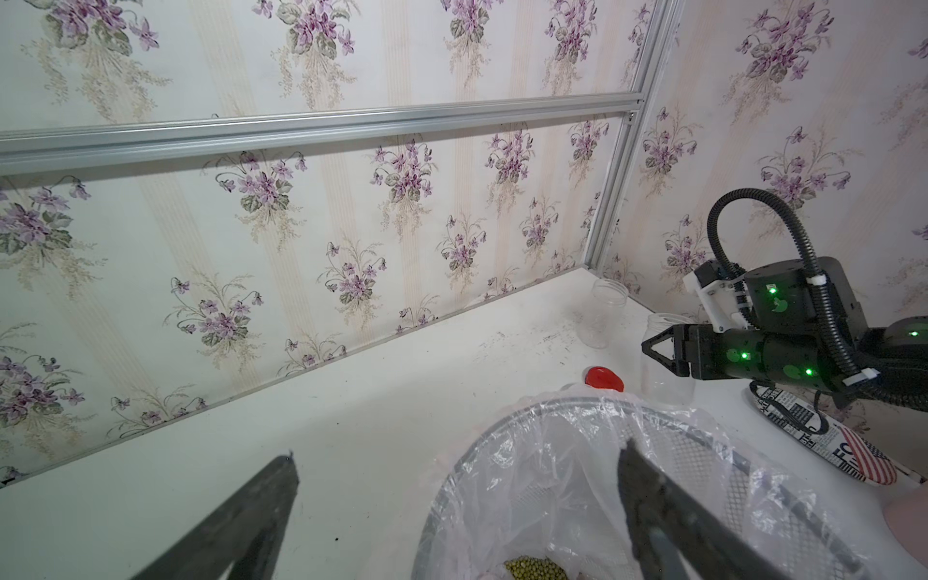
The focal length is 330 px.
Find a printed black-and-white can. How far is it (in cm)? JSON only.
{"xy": [823, 442], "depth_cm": 48.2}
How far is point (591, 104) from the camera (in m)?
0.670
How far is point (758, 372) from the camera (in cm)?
35.9
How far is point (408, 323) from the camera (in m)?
0.707
